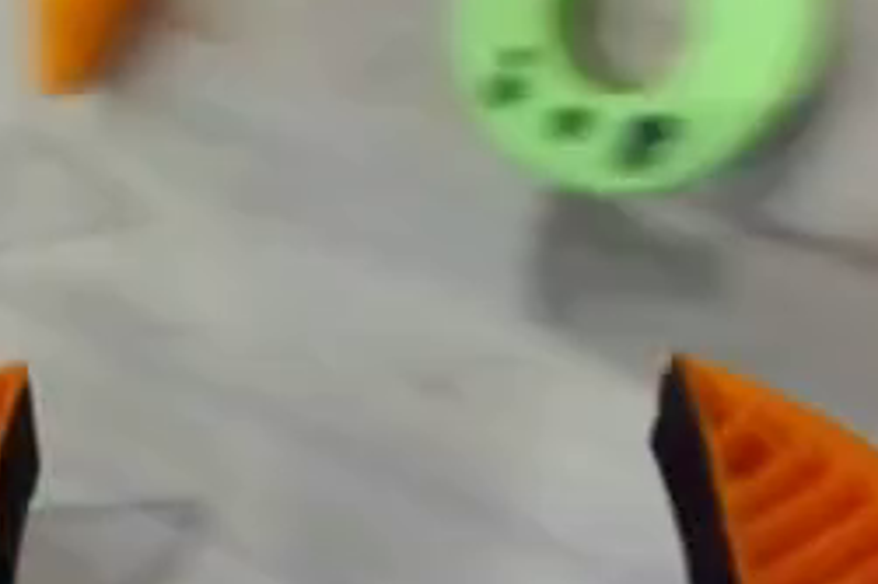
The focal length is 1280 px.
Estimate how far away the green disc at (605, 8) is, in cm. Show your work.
Actual span ≈ 9.0 cm
Opposite edges: (452, 8), (834, 8)
Apparent span = 834 - 452 = 382 px
Depth = focal length × actual span / apparent span = 1280 × 9.0 / 382 = 30.2 cm
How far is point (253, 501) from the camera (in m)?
0.419
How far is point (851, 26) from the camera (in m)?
0.300
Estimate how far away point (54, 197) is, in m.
0.430
